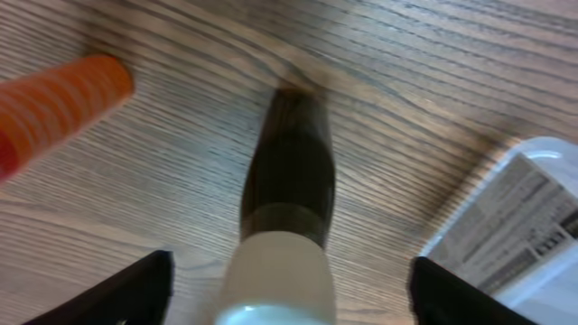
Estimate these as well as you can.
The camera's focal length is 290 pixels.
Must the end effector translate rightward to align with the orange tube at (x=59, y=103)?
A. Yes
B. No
B
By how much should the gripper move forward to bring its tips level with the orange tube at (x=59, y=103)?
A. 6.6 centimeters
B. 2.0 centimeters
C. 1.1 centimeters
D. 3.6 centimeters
D
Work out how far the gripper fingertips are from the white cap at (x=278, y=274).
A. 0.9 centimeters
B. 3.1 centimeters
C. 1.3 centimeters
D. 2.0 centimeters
B
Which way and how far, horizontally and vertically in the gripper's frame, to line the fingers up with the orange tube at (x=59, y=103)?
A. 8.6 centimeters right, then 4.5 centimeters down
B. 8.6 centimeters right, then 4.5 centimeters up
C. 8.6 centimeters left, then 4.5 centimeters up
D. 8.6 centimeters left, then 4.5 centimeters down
C
